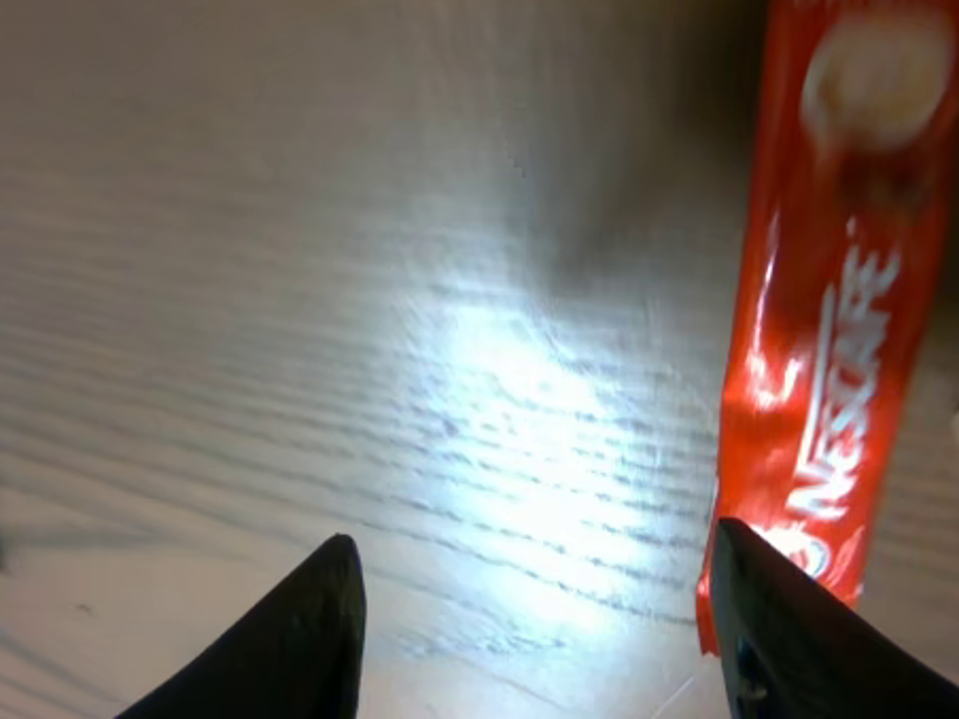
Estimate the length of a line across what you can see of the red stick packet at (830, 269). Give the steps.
Actual size ≈ 3.0 cm
Endpoints: (743, 259), (935, 282)
Apparent size = sqrt((935 - 743)^2 + (282 - 259)^2) = 193 px
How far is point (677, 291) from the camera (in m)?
0.12
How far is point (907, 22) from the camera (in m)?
0.09
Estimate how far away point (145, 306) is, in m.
0.15
